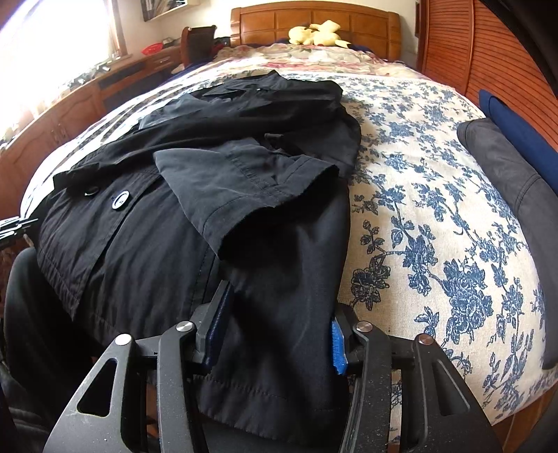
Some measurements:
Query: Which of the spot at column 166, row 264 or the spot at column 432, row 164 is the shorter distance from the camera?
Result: Of the spot at column 166, row 264 and the spot at column 432, row 164, the shallower in depth is the spot at column 166, row 264.
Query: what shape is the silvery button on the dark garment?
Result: round, like an oval
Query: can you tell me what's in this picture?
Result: a dark garment is spread out on a bed with a blue and white floral cover, with black gripper parts in front and a yellow plush toy near the wooden headboard.
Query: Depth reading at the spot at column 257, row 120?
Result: From where the picture was taken, the spot at column 257, row 120 is about 25.5 cm away.
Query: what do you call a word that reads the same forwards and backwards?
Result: a palindrome
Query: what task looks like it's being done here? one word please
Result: folding
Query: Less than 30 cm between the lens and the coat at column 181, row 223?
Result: Yep.
